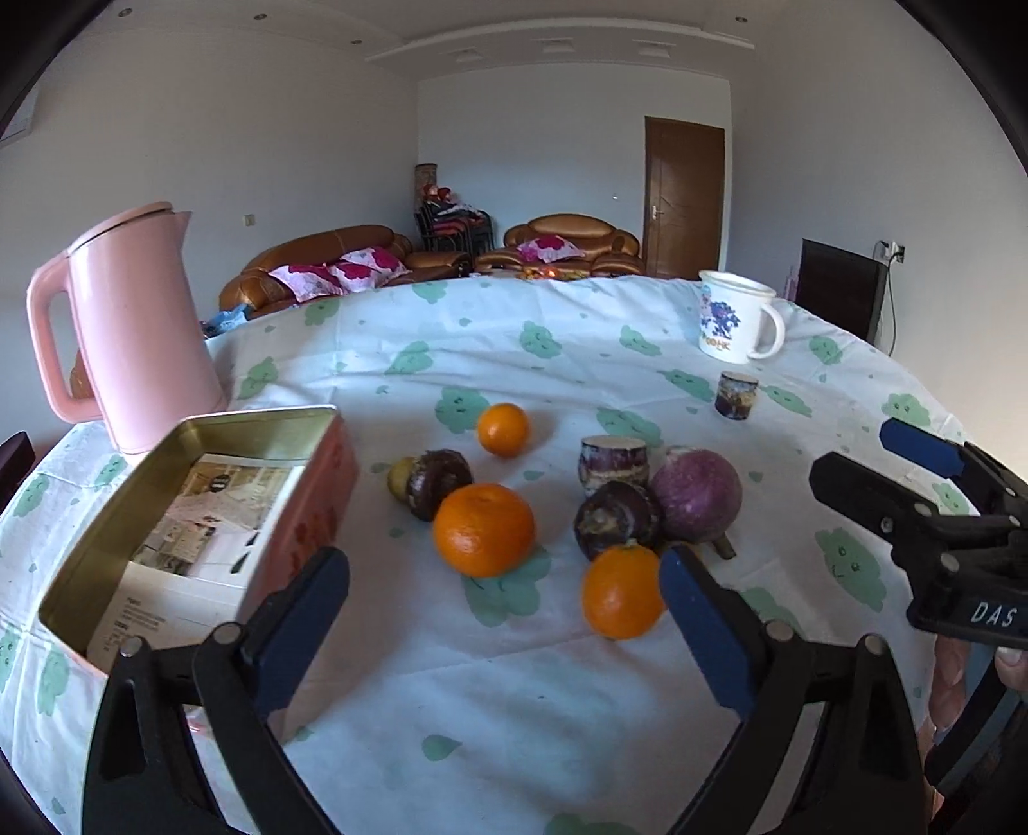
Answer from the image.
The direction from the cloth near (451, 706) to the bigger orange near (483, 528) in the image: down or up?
Up.

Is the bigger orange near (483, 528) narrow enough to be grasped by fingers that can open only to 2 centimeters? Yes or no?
No.

